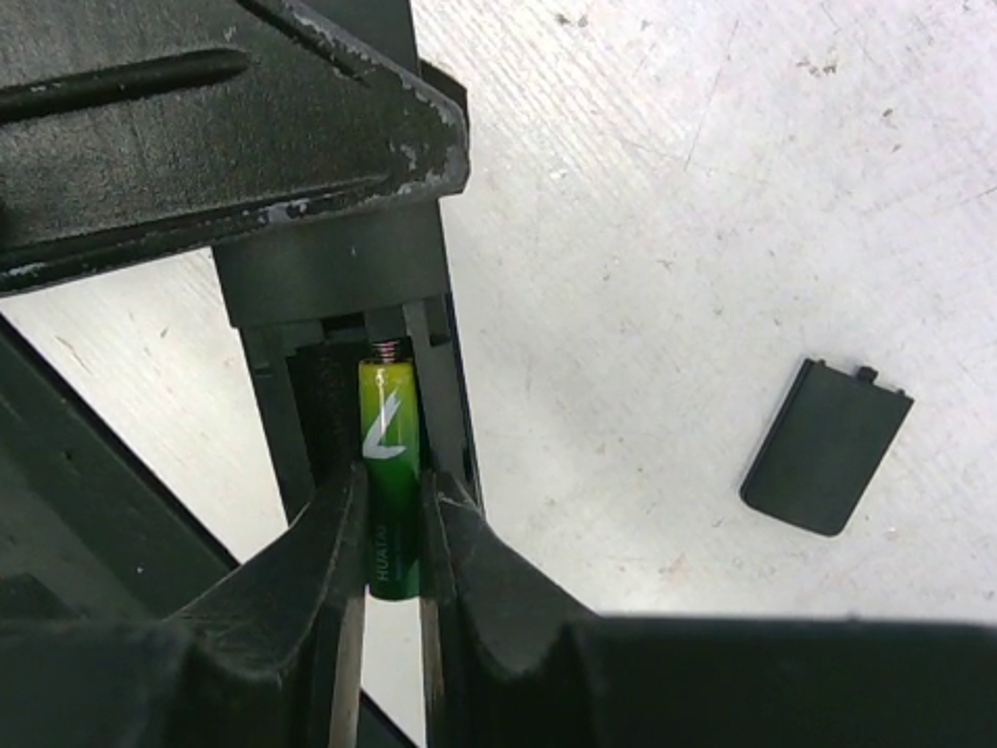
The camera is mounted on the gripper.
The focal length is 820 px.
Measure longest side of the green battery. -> 1.8 in
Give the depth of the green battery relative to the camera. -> 5.6 in
